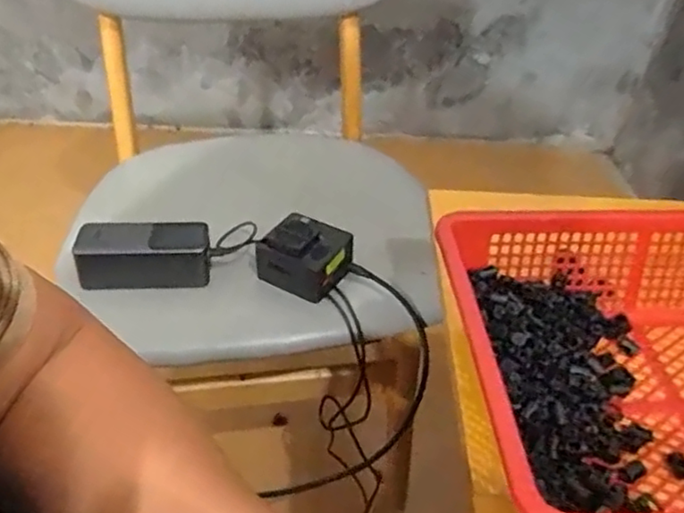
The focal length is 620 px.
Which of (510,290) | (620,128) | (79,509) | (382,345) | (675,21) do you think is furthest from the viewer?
(620,128)

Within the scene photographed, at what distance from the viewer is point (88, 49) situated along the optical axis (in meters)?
1.47

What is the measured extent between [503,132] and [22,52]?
124.5 centimetres

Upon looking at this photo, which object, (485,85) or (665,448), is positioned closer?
(665,448)

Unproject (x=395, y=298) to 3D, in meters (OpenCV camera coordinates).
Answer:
(0.052, 0.042, 0.618)

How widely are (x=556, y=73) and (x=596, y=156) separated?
0.786 ft

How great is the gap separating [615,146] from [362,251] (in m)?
1.16

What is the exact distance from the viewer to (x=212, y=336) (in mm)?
605

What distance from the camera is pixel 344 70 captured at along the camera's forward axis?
864 millimetres

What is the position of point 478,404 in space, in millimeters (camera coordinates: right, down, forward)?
(87, 95, 405)

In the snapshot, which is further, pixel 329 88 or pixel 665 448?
pixel 329 88

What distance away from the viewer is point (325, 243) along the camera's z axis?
628mm

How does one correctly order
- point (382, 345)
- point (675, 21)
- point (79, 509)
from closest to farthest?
point (79, 509)
point (382, 345)
point (675, 21)

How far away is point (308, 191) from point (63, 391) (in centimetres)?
50.9

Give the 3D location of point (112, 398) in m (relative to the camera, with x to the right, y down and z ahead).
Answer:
(-0.106, 0.066, 0.283)

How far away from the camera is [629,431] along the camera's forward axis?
39.2 centimetres

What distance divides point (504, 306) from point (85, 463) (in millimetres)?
281

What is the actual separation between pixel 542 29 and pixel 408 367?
1102mm

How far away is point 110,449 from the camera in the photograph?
26.2 cm

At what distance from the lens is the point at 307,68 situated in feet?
4.96

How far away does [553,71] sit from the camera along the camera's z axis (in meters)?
1.56

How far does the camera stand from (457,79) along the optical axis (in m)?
1.56

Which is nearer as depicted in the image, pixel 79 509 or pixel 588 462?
pixel 79 509
